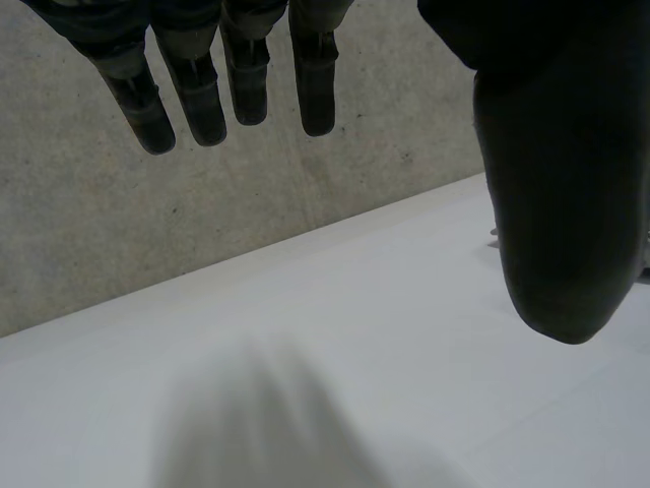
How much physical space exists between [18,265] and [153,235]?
0.181 meters

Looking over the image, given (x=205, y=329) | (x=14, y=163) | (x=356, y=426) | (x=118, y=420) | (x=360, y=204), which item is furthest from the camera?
(x=360, y=204)

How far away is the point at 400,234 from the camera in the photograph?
1.706ft

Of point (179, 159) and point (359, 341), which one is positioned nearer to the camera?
point (359, 341)

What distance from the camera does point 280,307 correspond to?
0.372 metres

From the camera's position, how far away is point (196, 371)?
0.942 feet

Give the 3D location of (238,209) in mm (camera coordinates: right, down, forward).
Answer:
(-143, -61, 650)

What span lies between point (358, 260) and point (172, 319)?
0.690ft

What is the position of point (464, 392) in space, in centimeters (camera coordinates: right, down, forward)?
(6.9, 7.3, 19.9)

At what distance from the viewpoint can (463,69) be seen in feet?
2.509

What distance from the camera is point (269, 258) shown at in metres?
0.580

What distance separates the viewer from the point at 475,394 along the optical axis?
195 mm

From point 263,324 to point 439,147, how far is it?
0.567m

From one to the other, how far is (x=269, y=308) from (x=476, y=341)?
0.652 ft

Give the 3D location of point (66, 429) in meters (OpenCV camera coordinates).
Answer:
(-0.166, 0.117, 0.253)

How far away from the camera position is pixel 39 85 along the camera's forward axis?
1.745ft

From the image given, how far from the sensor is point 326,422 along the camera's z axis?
8.10 inches

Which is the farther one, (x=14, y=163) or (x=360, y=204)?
(x=360, y=204)

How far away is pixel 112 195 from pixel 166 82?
0.184 meters

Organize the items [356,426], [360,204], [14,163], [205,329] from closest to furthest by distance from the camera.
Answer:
[356,426], [205,329], [14,163], [360,204]

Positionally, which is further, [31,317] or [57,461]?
[31,317]

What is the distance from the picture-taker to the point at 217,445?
0.206 metres

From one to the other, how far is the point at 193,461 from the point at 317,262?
308 mm
